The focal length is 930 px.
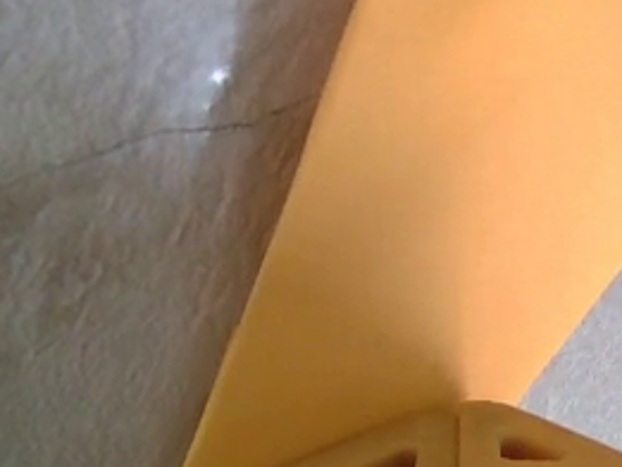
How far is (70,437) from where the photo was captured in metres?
0.073

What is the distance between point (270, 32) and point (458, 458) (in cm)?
4.0

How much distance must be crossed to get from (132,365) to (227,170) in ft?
0.053

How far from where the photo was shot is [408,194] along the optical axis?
79 millimetres

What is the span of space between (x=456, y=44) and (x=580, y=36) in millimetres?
14

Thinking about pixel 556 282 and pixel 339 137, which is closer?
pixel 339 137

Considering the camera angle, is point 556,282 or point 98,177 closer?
point 98,177

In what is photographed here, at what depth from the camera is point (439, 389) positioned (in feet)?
0.301

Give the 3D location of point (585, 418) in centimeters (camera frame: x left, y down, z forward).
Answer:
(-3.2, 2.2, 11.0)

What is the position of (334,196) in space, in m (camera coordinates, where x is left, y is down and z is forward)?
(-0.002, -0.003, 0.076)

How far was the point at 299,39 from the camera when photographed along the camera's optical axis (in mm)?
69

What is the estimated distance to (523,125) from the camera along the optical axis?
82mm

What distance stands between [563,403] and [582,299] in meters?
0.014

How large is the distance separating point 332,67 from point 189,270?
1.9 cm

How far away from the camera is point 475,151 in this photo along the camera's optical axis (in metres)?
0.081

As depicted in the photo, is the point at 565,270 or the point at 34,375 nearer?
the point at 34,375

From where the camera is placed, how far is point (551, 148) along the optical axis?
0.280 feet

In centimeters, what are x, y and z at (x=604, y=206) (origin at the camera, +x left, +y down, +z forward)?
(-3.0, -0.3, 9.4)

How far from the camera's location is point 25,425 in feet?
0.233

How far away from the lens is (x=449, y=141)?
7.9 centimetres
